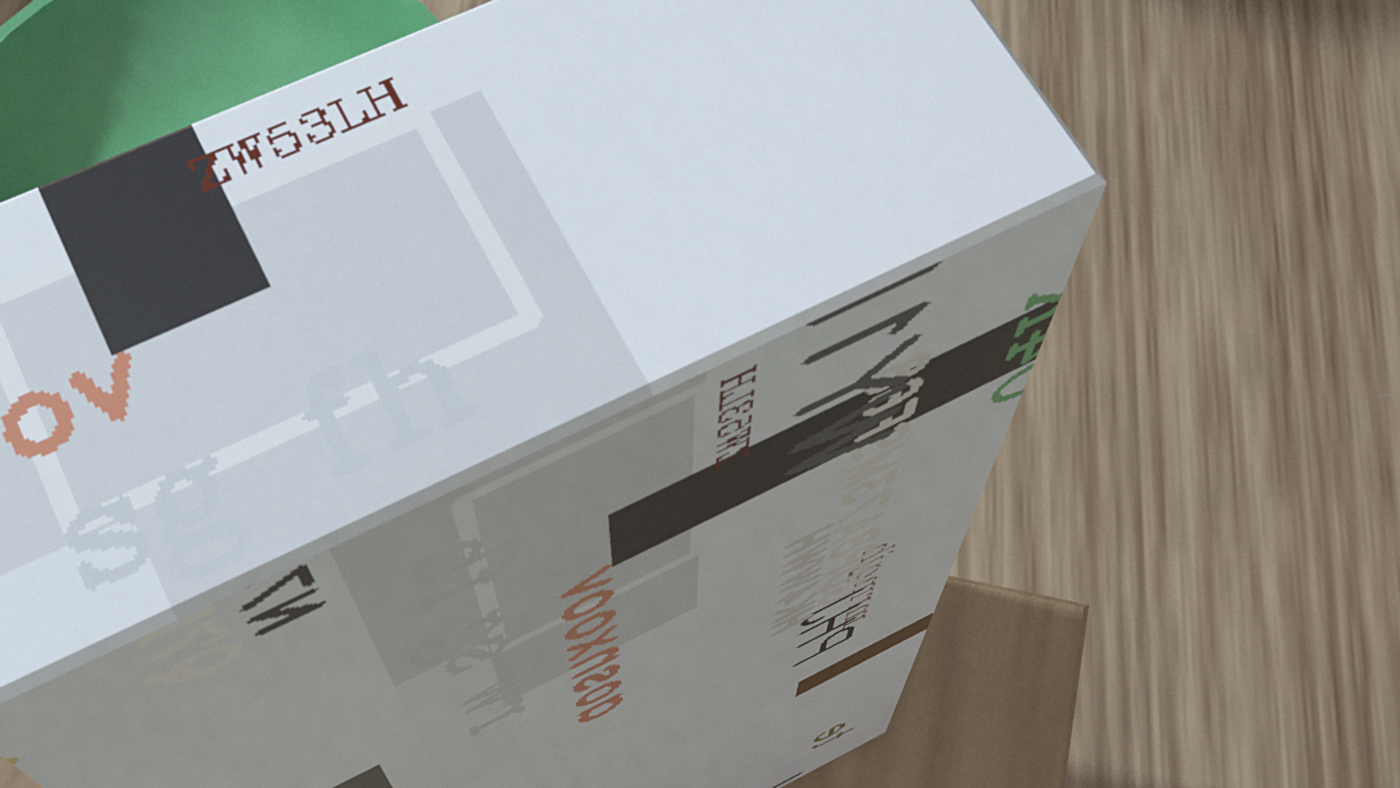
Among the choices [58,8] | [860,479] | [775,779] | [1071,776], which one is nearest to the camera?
[860,479]

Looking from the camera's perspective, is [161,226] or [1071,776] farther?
[1071,776]

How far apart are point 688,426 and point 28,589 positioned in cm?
5.2

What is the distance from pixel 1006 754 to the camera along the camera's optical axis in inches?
11.96

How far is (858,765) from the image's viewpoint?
0.303 meters

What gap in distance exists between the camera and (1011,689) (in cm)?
30.9

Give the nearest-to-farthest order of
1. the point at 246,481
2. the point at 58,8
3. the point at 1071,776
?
the point at 246,481 → the point at 1071,776 → the point at 58,8

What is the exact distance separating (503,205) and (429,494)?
0.082 feet

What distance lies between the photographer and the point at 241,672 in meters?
0.147

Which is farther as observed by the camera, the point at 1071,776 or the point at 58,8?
the point at 58,8

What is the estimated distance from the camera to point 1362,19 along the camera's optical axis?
1.553 ft

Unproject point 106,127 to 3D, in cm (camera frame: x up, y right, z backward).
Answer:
(6.4, -14.3, -44.5)

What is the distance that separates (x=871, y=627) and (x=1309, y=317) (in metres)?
0.237

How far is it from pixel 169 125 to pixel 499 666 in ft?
1.006

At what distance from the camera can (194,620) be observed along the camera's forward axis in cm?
13.5

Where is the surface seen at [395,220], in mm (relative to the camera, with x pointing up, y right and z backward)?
(14, -24, -147)

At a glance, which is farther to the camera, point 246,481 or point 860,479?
point 860,479

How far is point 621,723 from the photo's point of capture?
21.8 cm

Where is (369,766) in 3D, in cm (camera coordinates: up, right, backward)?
(-3.7, -3.3, -18.4)

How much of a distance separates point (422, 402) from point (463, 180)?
0.020 meters

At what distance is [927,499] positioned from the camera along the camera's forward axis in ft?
0.662

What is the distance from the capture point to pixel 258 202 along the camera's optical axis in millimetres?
147

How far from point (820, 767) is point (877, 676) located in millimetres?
43
